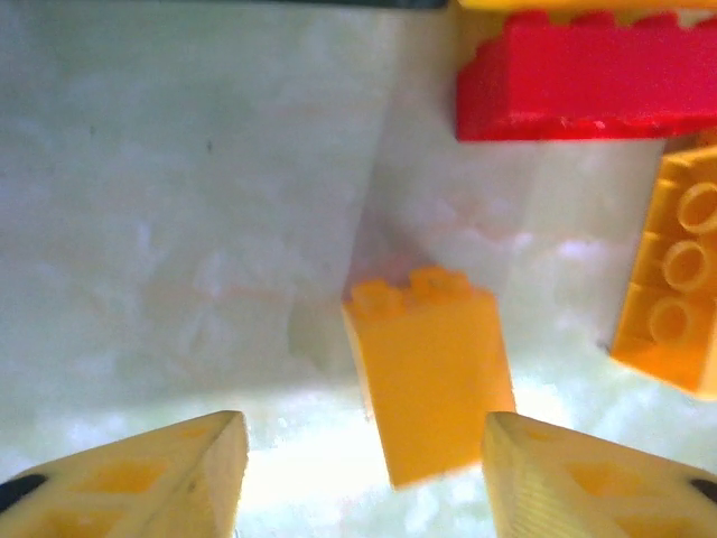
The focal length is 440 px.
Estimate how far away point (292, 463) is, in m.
0.13
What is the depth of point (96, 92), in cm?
10.9
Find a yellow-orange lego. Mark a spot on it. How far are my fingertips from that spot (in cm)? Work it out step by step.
Where the fingertips would meet: at (363, 406), depth ≈ 9.5 cm
Yellow-orange lego: at (427, 341), depth ≈ 10.0 cm
Forward = object depth − fingertip depth = 10.0 − 9.5 = 0.5 cm
Right of the fingertips ≈ 1.5 cm
Down from the fingertips ≈ -1.3 cm
Straight-line distance = √(forward² + right² + down²) = √(0.5² + 1.5² + (-1.3)²) = 2.0 cm
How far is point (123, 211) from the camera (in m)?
0.11
